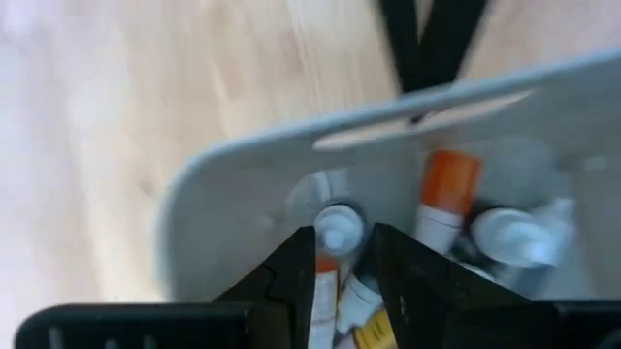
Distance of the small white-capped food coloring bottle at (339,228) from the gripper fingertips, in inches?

0.5 inches

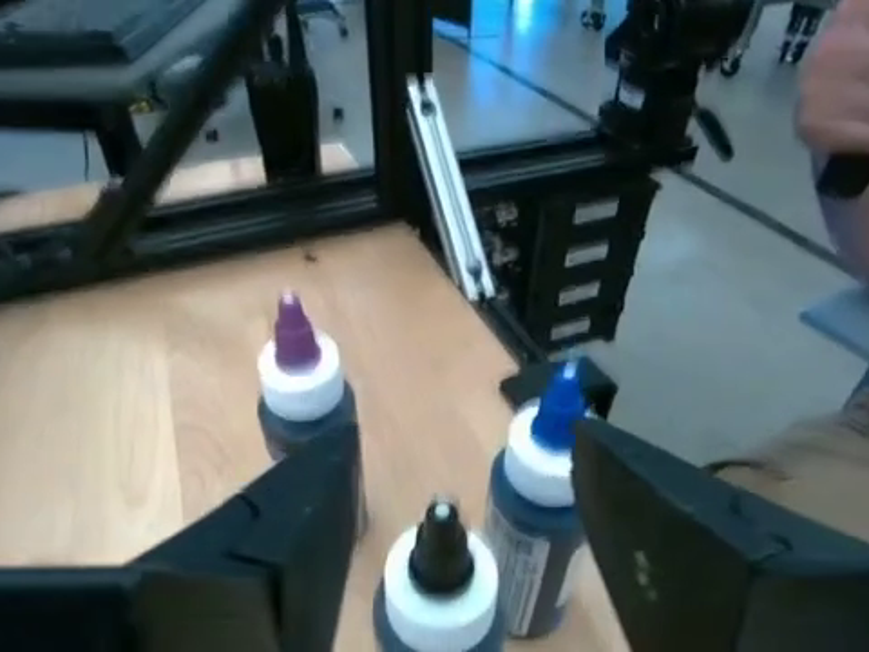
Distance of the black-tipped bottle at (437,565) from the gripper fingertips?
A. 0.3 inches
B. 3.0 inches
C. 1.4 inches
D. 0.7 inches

C.

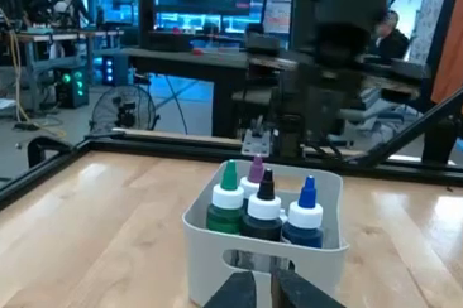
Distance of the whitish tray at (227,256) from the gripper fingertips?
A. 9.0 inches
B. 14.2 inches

A.

